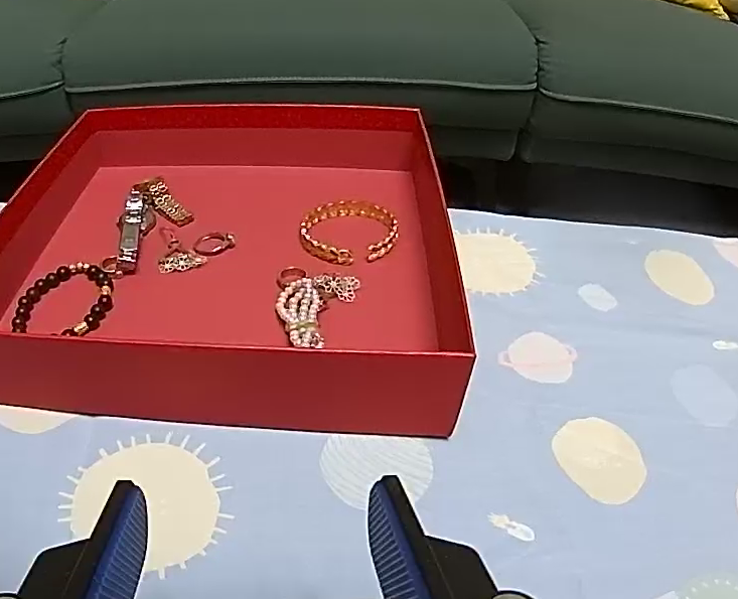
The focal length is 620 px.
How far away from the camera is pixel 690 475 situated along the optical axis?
253 millimetres

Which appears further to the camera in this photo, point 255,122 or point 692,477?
point 255,122

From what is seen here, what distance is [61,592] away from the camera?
7.4cm

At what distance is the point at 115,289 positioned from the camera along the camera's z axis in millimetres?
321

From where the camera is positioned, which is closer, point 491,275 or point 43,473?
point 43,473

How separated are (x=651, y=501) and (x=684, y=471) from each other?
2.8cm

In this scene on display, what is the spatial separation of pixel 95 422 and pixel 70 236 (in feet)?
0.516

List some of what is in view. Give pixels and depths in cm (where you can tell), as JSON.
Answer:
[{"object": "metal watch", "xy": [137, 230], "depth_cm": 34.7}, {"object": "gold bangle", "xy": [348, 234]}, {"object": "dark bead bracelet", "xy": [64, 303]}, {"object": "red box", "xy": [194, 372], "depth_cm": 23.4}, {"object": "pearl bracelet", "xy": [304, 311]}, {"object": "planet-print cloth", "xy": [658, 482], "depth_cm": 25.0}]

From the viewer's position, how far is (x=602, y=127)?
878 mm

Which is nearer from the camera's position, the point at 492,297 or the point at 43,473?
the point at 43,473

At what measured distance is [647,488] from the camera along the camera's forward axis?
24.7cm

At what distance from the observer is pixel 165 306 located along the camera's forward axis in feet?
1.028

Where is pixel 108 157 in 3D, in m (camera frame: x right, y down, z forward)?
(-0.188, -0.107, 0.419)

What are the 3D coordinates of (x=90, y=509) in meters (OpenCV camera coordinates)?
(-0.108, 0.084, 0.217)

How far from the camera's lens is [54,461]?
0.763 feet

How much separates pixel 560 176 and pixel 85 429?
103.2cm

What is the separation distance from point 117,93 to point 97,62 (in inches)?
2.26

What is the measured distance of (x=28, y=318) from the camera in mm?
295
